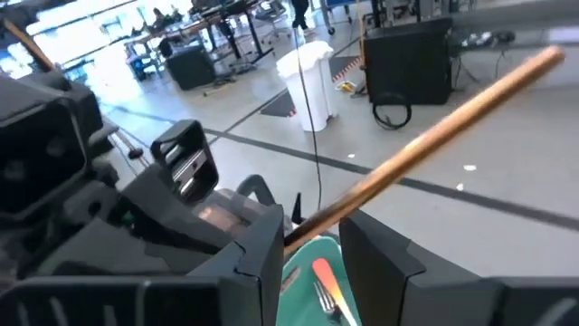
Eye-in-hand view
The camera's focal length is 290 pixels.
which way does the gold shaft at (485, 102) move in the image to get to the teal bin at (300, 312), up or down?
down
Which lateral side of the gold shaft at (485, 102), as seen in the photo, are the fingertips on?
left
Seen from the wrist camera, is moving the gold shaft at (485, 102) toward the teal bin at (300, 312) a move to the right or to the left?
left
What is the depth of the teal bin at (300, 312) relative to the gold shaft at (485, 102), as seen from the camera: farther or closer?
farther
